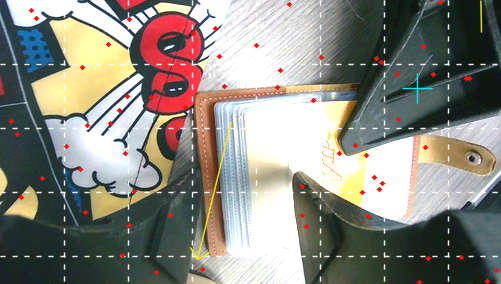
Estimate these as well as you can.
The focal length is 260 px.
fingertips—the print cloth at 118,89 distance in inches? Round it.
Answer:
3 inches
